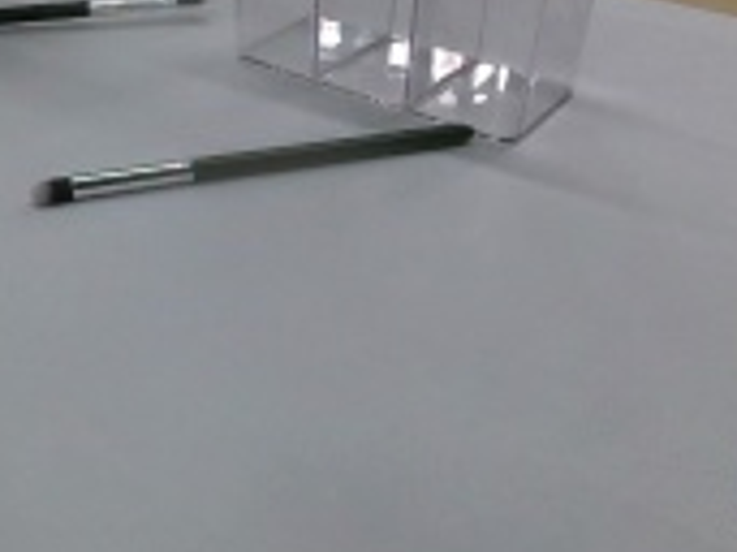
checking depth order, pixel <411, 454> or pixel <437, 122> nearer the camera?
pixel <411, 454>
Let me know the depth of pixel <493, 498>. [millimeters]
216 mm
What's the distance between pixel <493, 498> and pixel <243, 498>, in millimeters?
55 mm
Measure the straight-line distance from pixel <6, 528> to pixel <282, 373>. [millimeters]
79 mm
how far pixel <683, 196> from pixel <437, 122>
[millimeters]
87 mm
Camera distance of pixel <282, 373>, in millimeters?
242 mm
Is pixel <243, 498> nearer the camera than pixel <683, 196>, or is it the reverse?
pixel <243, 498>
